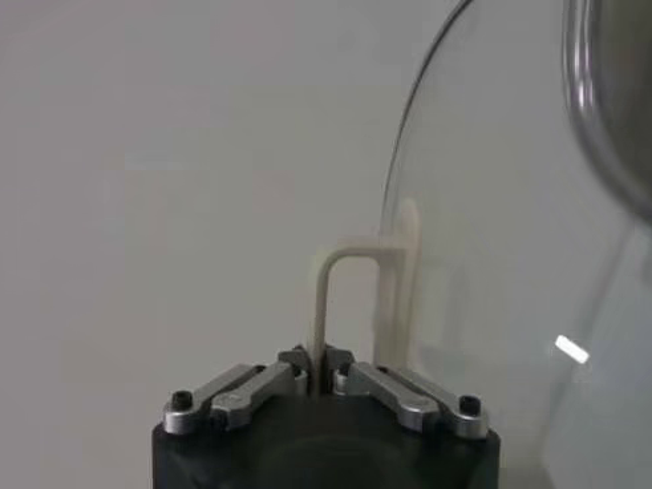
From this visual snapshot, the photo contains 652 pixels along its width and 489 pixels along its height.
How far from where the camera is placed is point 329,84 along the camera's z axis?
1.427 ft

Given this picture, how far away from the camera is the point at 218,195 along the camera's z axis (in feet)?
1.55

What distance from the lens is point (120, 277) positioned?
20.01 inches

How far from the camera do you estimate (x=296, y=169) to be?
459mm

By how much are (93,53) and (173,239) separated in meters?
0.21

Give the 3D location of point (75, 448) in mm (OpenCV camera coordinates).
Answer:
(-339, 275, 562)

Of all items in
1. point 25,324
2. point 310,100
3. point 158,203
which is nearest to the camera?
point 310,100

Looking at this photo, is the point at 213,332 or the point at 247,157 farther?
the point at 213,332

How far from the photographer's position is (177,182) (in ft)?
1.54

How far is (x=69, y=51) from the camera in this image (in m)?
0.44

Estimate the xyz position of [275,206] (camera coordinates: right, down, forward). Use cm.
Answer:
(-5.6, -4.1, 47.5)

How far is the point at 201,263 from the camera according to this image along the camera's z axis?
50.3 cm

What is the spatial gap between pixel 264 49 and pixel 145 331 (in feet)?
1.17

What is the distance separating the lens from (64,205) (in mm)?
480

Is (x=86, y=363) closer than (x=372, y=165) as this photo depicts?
No

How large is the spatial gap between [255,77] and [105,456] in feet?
1.71

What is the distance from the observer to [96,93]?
1.463ft

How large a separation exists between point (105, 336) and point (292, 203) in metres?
0.30

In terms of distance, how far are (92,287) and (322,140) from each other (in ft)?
1.08

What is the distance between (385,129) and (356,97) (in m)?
0.04

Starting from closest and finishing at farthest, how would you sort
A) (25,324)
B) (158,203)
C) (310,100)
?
(310,100) < (158,203) < (25,324)

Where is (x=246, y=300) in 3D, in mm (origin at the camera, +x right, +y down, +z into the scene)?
(-96, 67, 518)
